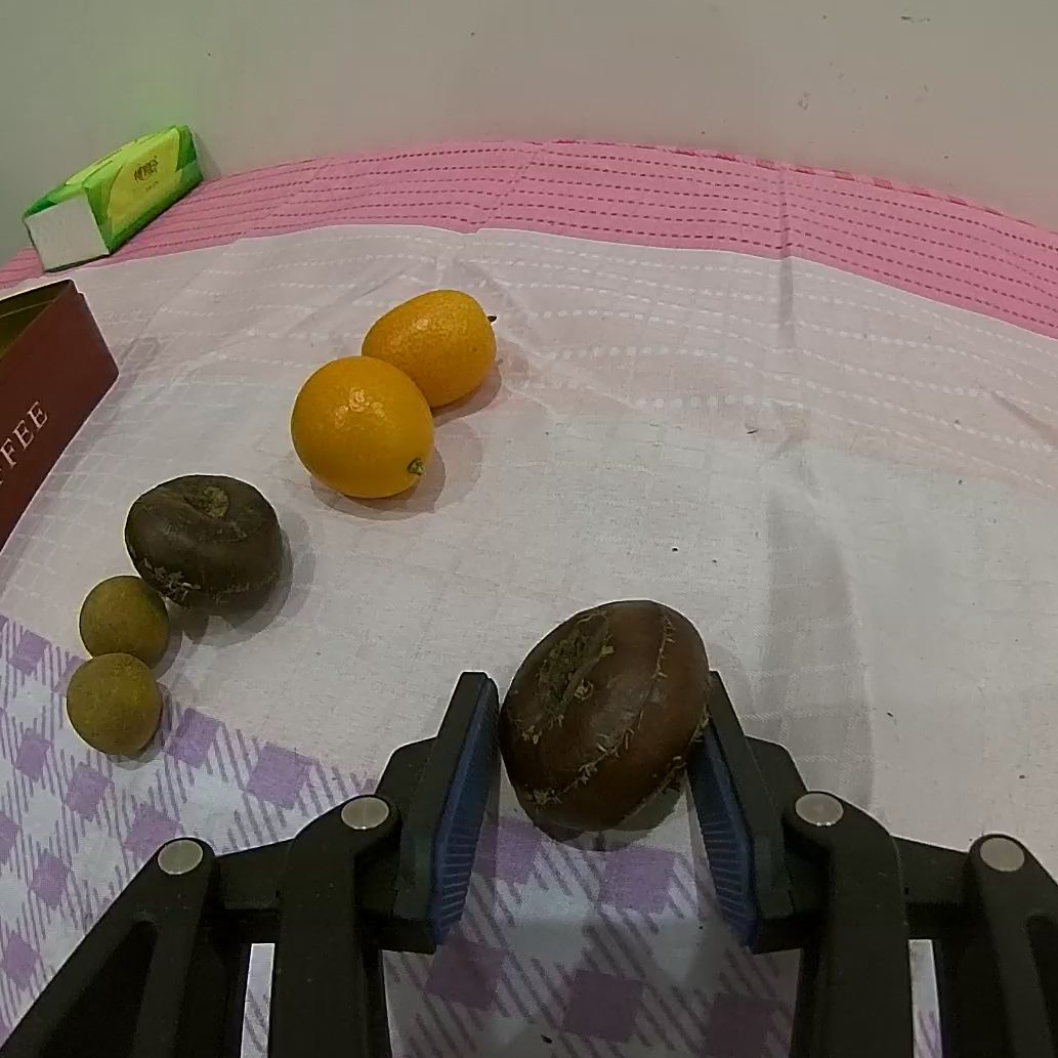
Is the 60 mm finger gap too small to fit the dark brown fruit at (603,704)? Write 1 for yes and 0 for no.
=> 0
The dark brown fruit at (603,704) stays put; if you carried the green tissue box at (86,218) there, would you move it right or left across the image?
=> right
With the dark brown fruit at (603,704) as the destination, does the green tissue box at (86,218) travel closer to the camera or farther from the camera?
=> closer
